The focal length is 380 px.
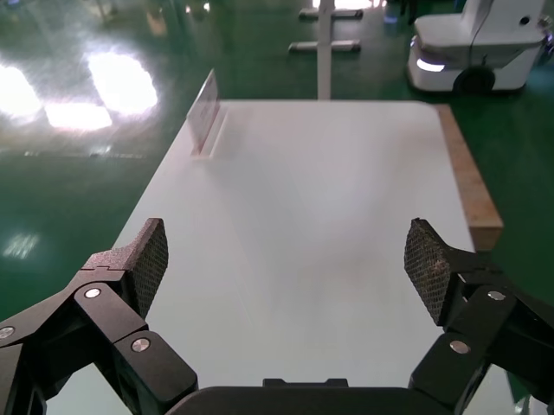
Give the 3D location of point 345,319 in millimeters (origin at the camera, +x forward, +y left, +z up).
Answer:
(524, -95, -156)

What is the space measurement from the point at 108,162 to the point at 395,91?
74.53 inches

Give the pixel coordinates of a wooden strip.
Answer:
(467, 181)

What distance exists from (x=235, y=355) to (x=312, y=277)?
0.17 m

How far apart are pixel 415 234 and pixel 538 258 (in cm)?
168.6

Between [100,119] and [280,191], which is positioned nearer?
[280,191]

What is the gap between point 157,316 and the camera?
53.3 centimetres

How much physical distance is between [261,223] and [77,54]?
341.3 centimetres

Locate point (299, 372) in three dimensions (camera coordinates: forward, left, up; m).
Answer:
(0.471, -0.027, -0.208)

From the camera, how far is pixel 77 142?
2.36 metres

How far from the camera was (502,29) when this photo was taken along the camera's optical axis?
6.751 feet

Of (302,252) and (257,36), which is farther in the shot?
(257,36)

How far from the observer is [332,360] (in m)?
0.48

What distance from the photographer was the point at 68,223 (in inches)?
73.77

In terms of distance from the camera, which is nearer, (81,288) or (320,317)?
(81,288)

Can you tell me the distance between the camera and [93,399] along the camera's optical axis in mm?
453

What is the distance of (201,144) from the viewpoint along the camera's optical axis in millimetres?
832

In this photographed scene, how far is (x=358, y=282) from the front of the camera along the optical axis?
1.868 ft
